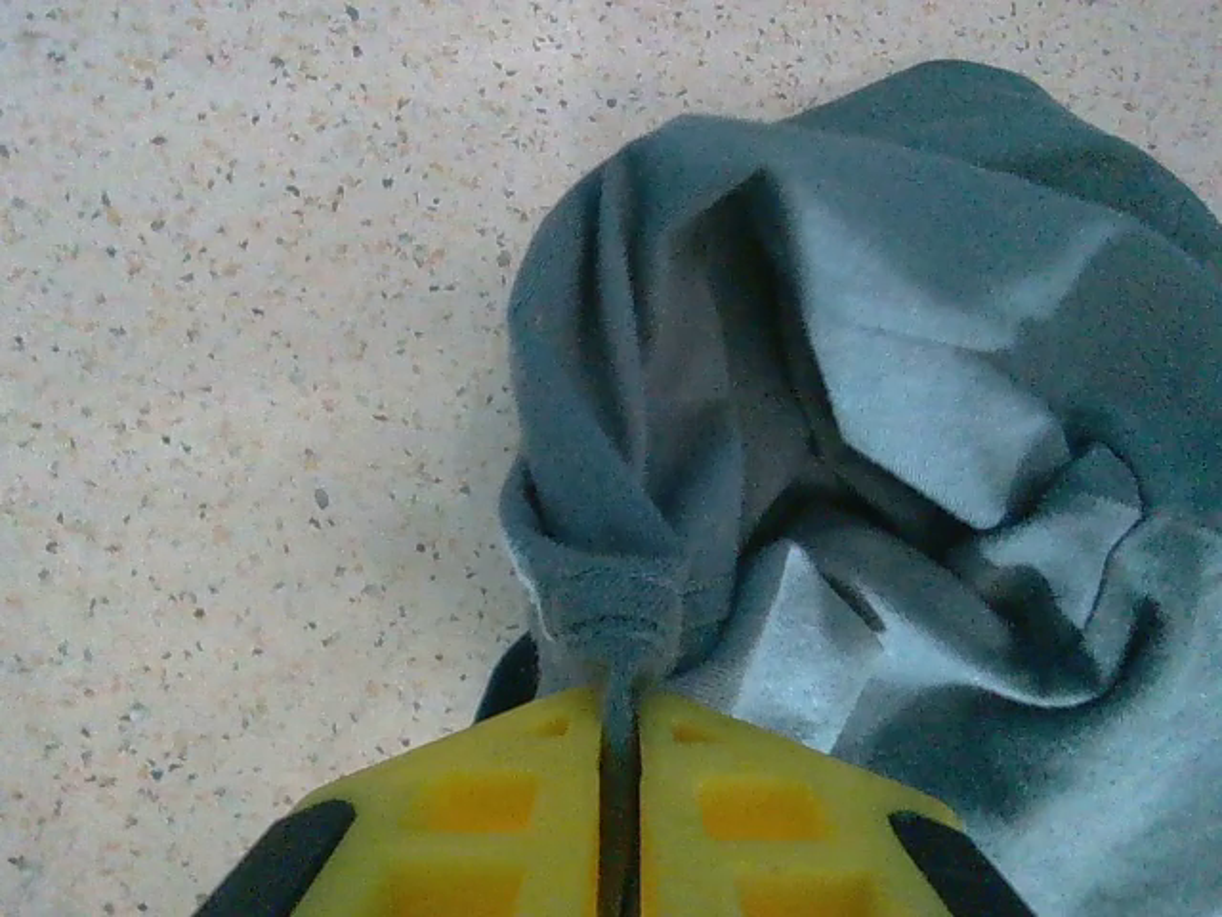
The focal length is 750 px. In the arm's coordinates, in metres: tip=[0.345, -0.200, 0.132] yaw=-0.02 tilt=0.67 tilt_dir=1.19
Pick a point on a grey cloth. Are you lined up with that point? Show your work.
Grey cloth: at (867, 476)
Where the gripper would land if lowered vertically: (509, 641)
Offset right in the picture ≈ 0.070 m
Offset up in the picture ≈ 0.040 m
Picture right, in the arm's axes = (cos(yaw), sin(yaw)) = (cos(-0.02), sin(-0.02)) = (1.000, -0.020)
Picture up, in the arm's axes = (-sin(yaw), cos(yaw)) = (0.020, 1.000)
Move = offset right · picture right + offset up · picture up = 0.070 · (1.000, -0.020) + 0.040 · (0.020, 1.000) = (0.071, 0.039) m
New position = tip + move = (0.345, -0.200) + (0.071, 0.039) = (0.416, -0.161) m
Length of the move = √(0.071² + 0.039²) = 0.081 m
Lined up (within 0.02 m)? 0.081 ≥ 0.02, so no
